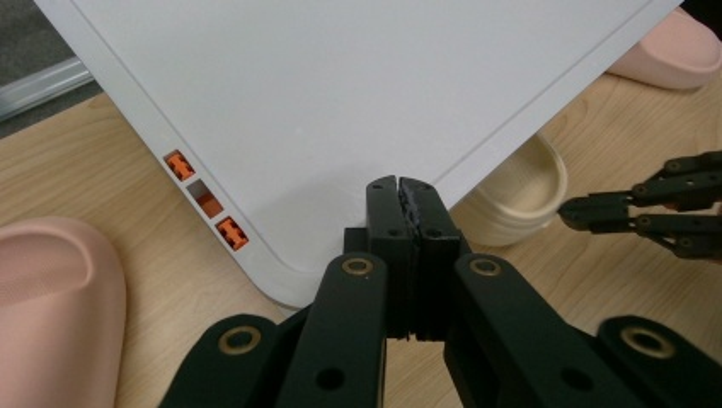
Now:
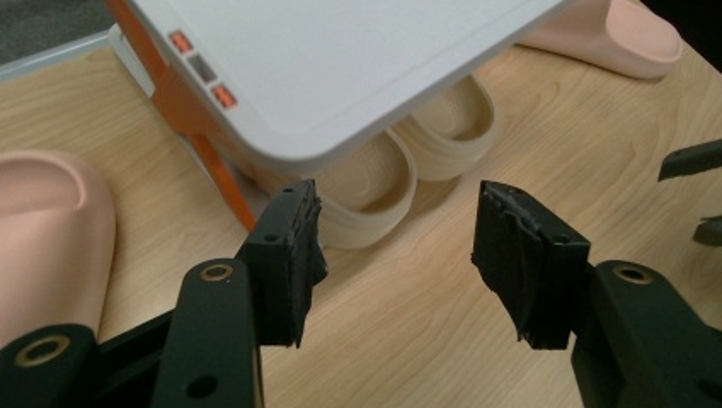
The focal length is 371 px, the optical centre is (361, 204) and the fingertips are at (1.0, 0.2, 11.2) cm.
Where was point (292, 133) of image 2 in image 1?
[308, 268]
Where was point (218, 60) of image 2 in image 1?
[224, 185]
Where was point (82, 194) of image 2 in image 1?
[89, 268]
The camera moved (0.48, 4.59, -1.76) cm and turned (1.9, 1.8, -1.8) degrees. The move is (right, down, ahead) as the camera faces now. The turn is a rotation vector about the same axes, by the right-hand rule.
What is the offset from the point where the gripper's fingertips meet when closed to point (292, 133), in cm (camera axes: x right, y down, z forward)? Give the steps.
In image 1: (308, 268)
Lens distortion: small
Without the rotation = (308, 268) rotated by (-1.9, -1.8, 1.8) degrees = (293, 279)
Shift in y = 279 - 133 = 146 px
Pixels from centre = 279 - 204 = 75 px
Depth = (focal length · move down - pixels from centre · move ahead) / shift = (371 · 4.59 - 75 · (-1.76)) / 146 = (1702.89 - (-132)) / 146 = 1834.89 / 146 = 12.6 cm
Right of the camera = (x - centre x) · depth / focal length = (292 - 361) · 12.6 / 371 = -2.3 cm
Down from the camera = (y - centre y) · depth / focal length = (133 - 204) · 12.6 / 371 = -2.4 cm
Offset = (right, down, depth) - fingertips = (-2.3, -2.4, 12.6) - (1.0, 0.2, 11.2) = (-3.3, -2.6, 1.4) cm
Between the fingers? no
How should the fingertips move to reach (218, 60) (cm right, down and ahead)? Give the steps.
In image 1: (224, 185)
Lens distortion: small
Without the rotation = (224, 185) rotated by (-1.9, -1.8, 1.8) degrees = (211, 193)
Shift in y = 193 - 60 = 133 px
Pixels from centre = 193 - 204 = -11 px
Depth = (focal length · move down - pixels from centre · move ahead) / shift = (371 · 4.59 - (-11) · (-1.76)) / 133 = (1702.89 - 19.36) / 133 = 1683.53 / 133 = 12.7 cm
Right of the camera = (x - centre x) · depth / focal length = (218 - 361) · 12.7 / 371 = -4.9 cm
Down from the camera = (y - centre y) · depth / focal length = (60 - 204) · 12.7 / 371 = -4.9 cm
Offset = (right, down, depth) - fingertips = (-4.9, -4.9, 12.7) - (1.0, 0.2, 11.2) = (-5.9, -5.1, 1.5) cm
Between the fingers? no
